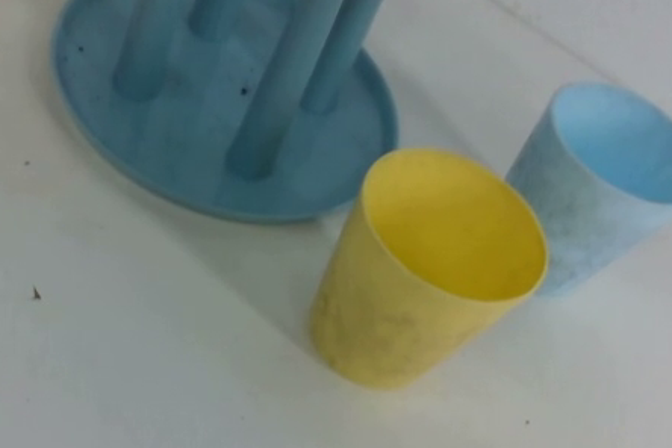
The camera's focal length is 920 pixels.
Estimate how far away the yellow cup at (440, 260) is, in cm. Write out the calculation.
Physical size ≈ 10.0 cm
Opposite edges: (387, 386), (481, 165)
Size in the image = √((481 − 387)² + (386 − 165)²) = 240 px
Depth = focal length × physical size ÷ size in the image = 920 × 10.0 ÷ 240 = 38.3 cm
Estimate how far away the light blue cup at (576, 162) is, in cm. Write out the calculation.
Physical size ≈ 7.2 cm
Opposite edges: (543, 116), (635, 244)
Size in the image = √((635 − 543)² + (244 − 116)²) = 158 px
Depth = focal length × physical size ÷ size in the image = 920 × 7.2 ÷ 158 = 41.9 cm
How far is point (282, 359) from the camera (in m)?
0.403
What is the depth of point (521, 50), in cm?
60.3
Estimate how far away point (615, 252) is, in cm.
43.0
